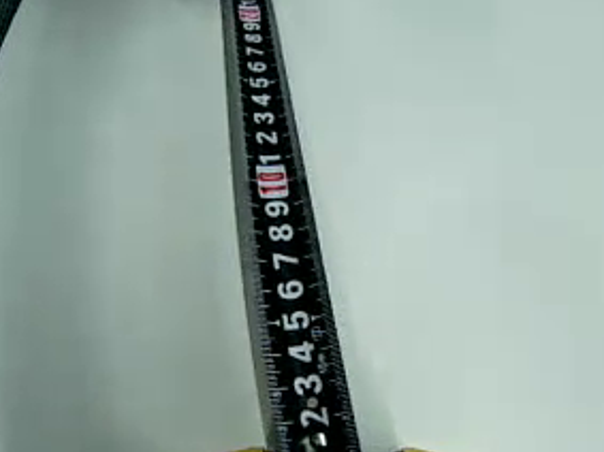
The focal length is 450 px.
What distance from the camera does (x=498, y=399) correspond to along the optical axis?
13.0 cm

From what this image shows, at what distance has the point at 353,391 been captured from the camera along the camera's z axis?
0.134 meters

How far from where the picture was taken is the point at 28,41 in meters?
0.215

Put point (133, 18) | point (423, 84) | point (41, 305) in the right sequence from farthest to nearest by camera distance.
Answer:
point (133, 18)
point (423, 84)
point (41, 305)

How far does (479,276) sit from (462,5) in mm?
145

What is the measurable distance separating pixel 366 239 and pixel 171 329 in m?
0.073

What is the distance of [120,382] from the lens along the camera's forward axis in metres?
0.138

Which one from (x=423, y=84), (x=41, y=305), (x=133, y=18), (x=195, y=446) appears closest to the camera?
(x=195, y=446)

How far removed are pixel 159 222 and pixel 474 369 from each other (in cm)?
12.2

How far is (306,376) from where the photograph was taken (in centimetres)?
12.8

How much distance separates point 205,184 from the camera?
166mm

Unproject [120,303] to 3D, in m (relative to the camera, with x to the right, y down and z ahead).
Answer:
(-0.064, 0.027, 0.150)

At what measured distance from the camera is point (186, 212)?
0.162 metres

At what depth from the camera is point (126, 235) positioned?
0.525 ft

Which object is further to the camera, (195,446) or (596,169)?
(596,169)

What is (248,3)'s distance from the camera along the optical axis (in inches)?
7.98

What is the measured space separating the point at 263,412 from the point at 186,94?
131mm

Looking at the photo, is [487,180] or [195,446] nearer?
[195,446]

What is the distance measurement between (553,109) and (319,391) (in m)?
0.155

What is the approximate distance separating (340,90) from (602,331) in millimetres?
141

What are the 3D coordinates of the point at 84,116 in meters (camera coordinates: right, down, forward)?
(-0.100, -0.050, 0.185)

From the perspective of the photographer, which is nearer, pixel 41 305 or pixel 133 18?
pixel 41 305

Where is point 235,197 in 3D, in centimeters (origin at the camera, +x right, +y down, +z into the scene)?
(-2.4, -1.0, 16.2)
